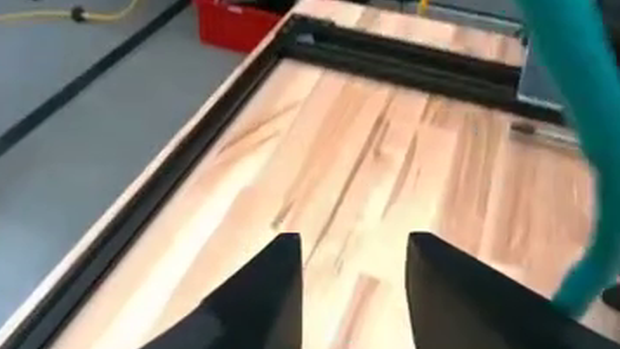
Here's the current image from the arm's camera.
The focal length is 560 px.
Work out how far the surface at (106, 59) is from the camera's viewpoint. In feet, please. Roughly is fine.
Answer: approximately 7 feet
Compute the depth of the surface at (122, 44) in camera coordinates. In feet, please. Roughly is fine.
Answer: approximately 7 feet
Pick the farther one: the surface at (65, 89) or the surface at (469, 94).
Answer: the surface at (65, 89)
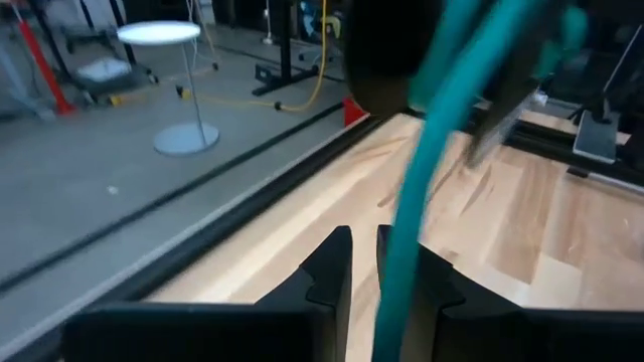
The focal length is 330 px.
Work out how far the surface at (56, 164) is from the camera's viewpoint. In feet, please. Roughly is fine.
Answer: approximately 6 feet
Compute the depth of the surface at (232, 240) in camera coordinates. In feet, please. Roughly is fine.
Answer: approximately 1 foot
Pick the farther one: the surface at (600, 178) or the surface at (624, 307).
Answer: the surface at (600, 178)
